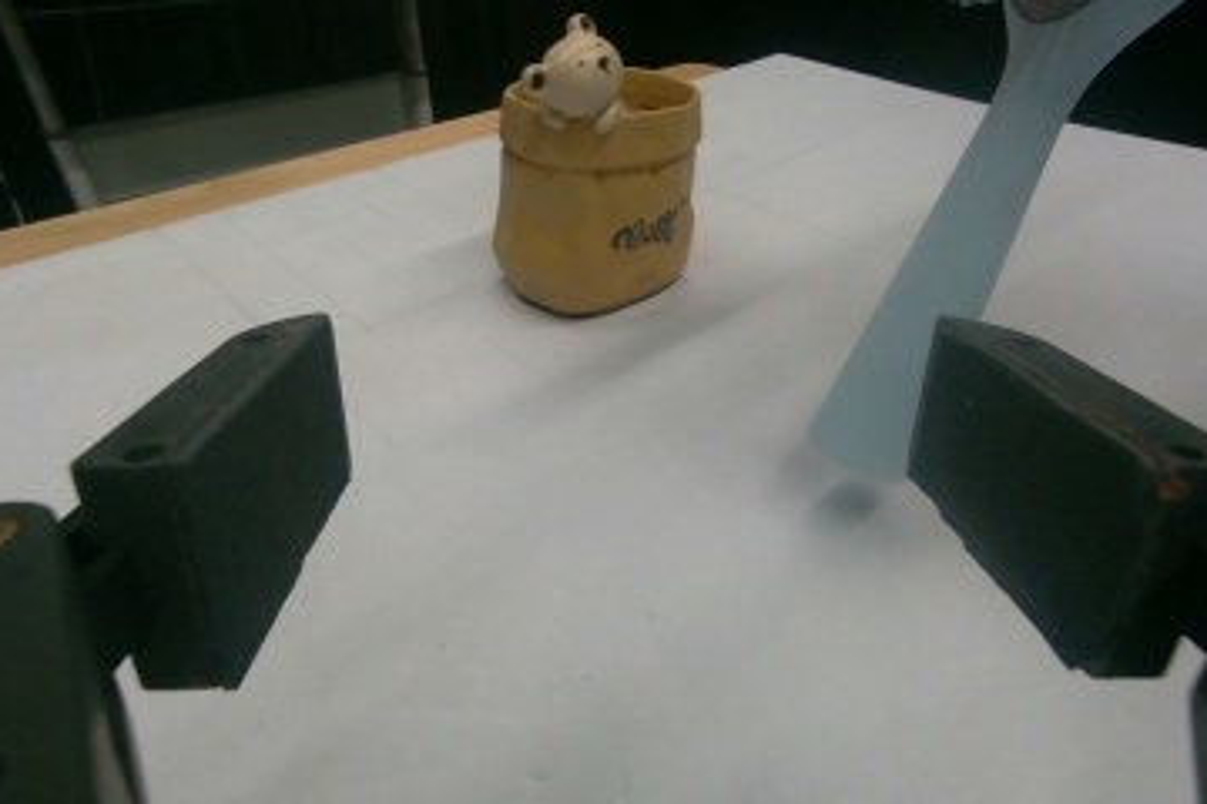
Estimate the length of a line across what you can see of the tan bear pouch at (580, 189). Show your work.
Real span ≈ 7.3 cm
Edges: (500, 185), (687, 195)
Apparent span = √((687 − 500)² + (195 − 185)²) = 187 px
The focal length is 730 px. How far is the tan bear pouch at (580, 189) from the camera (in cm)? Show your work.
Distance from the camera = focal length × real span / apparent span = 730 × 7.3 / 187 = 28.5 cm
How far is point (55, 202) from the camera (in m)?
1.368
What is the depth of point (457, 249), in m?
0.340
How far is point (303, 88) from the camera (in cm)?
162.0
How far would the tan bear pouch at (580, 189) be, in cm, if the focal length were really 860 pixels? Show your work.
Distance from the camera = focal length × real span / apparent span = 860 × 7.3 / 187 = 33.6 cm
